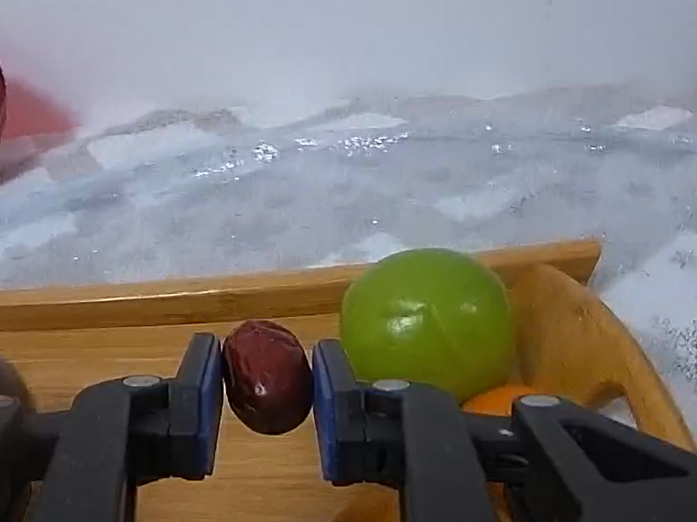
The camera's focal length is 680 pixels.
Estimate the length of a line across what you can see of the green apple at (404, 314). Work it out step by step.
Real size ≈ 5.6 cm
Edges: (343, 301), (514, 339)
Apparent size = √((514 − 343)² + (339 − 301)²) = 175 px
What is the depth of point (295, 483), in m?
0.210
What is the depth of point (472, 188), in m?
0.383
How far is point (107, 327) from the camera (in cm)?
30.0
